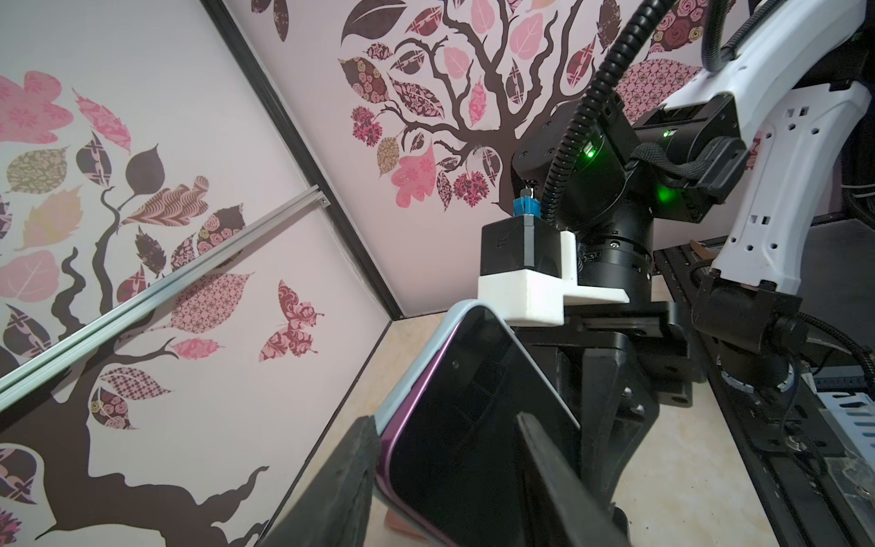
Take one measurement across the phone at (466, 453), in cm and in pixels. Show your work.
Physical size ≈ 7.6 cm
Endpoints: (413, 525), (534, 362)
Size in pixels = √((534 − 413)² + (525 − 362)²) = 203 px
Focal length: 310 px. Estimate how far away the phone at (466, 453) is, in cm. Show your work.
Distance = focal length × physical size ÷ size in pixels = 310 × 7.6 ÷ 203 = 11.6 cm
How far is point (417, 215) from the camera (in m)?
0.81
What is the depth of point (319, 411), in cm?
73.9
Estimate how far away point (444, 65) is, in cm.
61.9
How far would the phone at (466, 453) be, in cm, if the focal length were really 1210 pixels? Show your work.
Distance = focal length × physical size ÷ size in pixels = 1210 × 7.6 ÷ 203 = 45.3 cm
